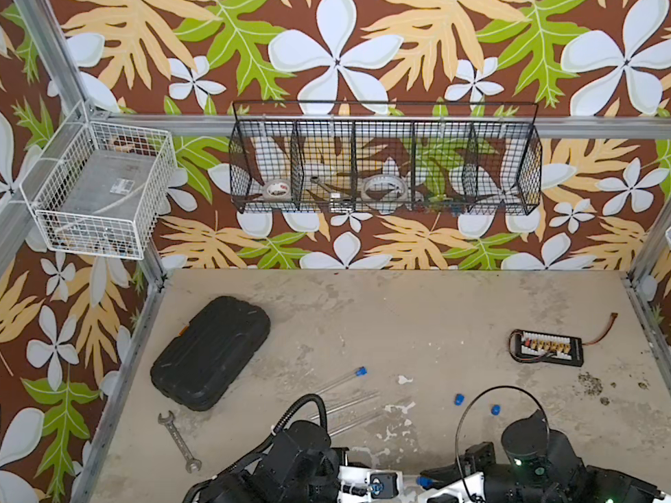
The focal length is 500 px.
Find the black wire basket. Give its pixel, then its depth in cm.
(434, 158), 100.4 cm
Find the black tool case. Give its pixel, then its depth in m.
(211, 353), 1.005 m
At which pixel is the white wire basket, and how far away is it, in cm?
(102, 190), 87.3 cm
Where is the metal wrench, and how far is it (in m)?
(193, 465), 0.920 m
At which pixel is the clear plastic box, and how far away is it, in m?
(112, 184), 0.875 m
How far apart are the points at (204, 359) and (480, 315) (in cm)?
61.5
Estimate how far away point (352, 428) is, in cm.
96.8
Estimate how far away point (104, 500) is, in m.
0.89
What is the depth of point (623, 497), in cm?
54.5
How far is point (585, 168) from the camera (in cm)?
103.9
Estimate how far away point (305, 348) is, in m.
1.09
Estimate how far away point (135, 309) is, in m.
1.18
